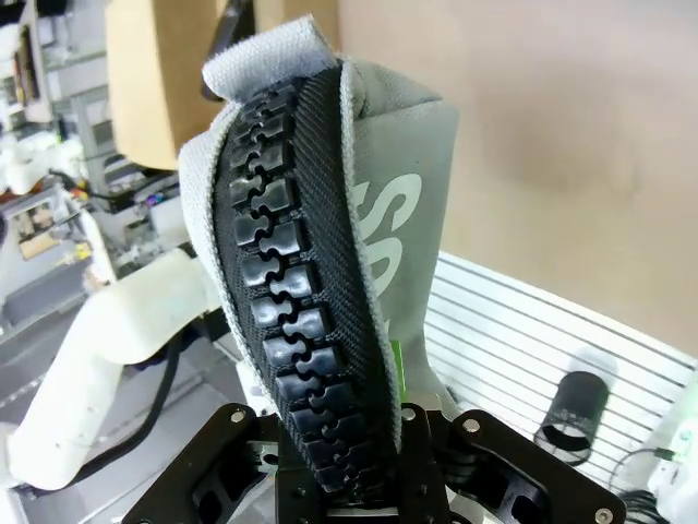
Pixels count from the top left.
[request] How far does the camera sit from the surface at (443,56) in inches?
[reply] around 10.0 in
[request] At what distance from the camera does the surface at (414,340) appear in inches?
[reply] around 6.1 in
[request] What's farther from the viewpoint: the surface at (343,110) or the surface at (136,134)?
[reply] the surface at (136,134)
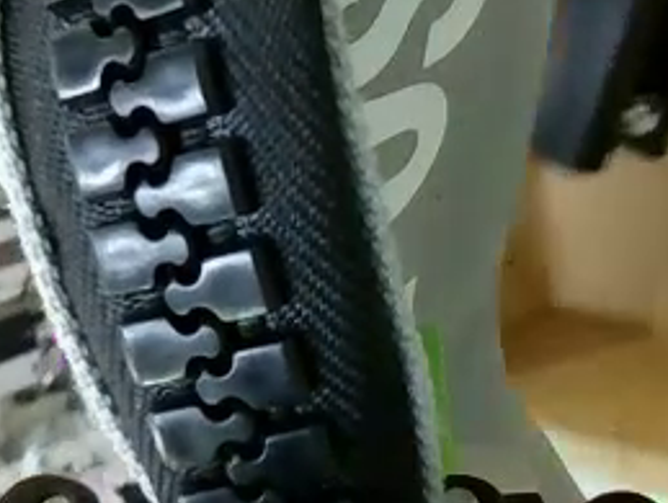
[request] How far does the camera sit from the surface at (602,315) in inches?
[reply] around 13.2 in
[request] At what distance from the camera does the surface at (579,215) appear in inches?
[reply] around 13.0 in
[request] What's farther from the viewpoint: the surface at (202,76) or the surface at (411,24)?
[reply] the surface at (411,24)
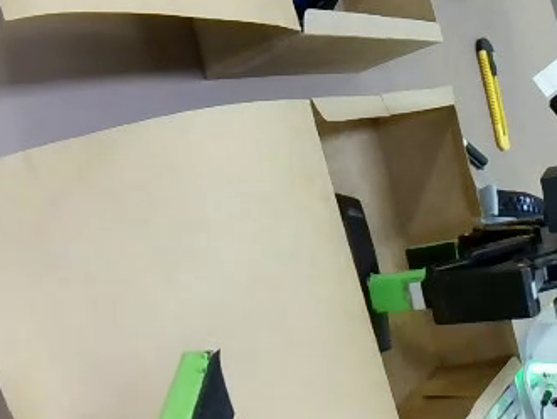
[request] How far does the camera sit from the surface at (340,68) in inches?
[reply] around 18.8 in
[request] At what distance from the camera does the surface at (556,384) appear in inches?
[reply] around 35.6 in
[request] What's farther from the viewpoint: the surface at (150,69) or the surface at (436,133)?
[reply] the surface at (436,133)
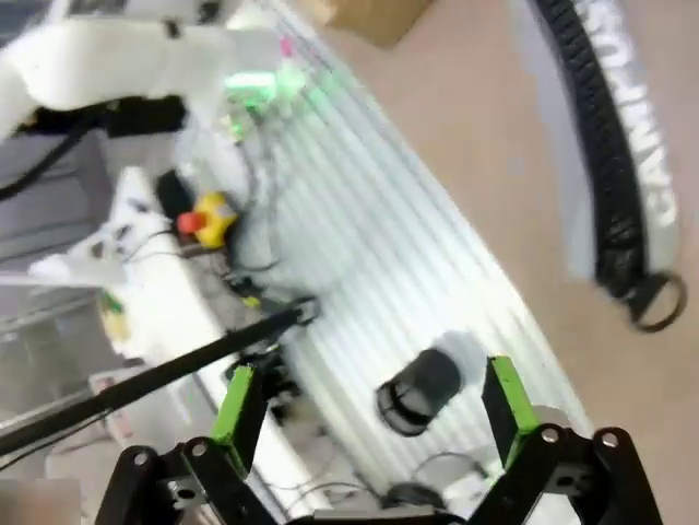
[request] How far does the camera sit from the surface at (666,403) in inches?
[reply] around 9.2 in
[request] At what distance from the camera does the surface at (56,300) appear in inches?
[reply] around 90.0 in
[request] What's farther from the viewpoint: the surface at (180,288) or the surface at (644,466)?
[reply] the surface at (180,288)
